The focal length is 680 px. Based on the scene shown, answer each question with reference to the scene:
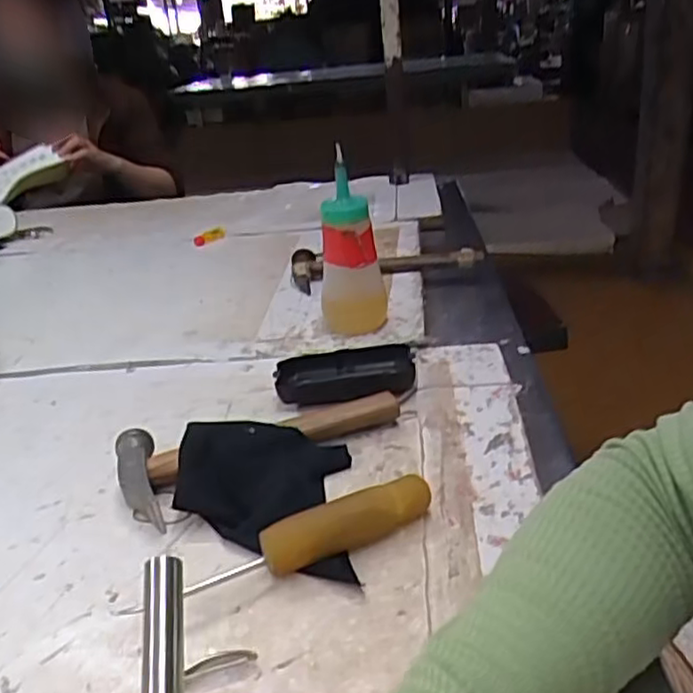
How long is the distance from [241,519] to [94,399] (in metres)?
0.242

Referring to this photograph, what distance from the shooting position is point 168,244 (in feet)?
3.282

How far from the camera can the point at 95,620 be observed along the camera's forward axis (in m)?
0.366

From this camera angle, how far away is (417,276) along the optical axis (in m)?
0.782

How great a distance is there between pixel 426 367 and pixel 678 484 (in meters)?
0.291

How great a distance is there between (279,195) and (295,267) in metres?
0.487

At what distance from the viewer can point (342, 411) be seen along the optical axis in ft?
1.616

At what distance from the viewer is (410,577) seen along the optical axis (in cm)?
36.8

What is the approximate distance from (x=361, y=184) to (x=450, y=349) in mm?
675

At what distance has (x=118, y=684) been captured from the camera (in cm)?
32.9

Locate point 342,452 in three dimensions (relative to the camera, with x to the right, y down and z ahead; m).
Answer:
(-0.003, 0.074, 0.471)

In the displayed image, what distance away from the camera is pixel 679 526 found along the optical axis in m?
0.313

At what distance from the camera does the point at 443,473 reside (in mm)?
449

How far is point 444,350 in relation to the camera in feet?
1.999

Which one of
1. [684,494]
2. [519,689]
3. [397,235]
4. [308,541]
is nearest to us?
[519,689]

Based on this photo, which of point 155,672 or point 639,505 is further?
point 639,505

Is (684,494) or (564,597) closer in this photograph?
(564,597)

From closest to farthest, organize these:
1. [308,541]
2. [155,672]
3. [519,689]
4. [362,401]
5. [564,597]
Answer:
[155,672] → [519,689] → [564,597] → [308,541] → [362,401]

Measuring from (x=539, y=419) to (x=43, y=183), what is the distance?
1174 mm

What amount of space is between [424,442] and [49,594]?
0.254m

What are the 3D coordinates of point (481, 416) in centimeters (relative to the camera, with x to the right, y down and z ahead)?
(10.1, 5.2, 50.8)

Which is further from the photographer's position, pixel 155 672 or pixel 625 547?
pixel 625 547

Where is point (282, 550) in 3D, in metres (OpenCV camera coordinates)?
(-0.035, 0.113, 0.377)
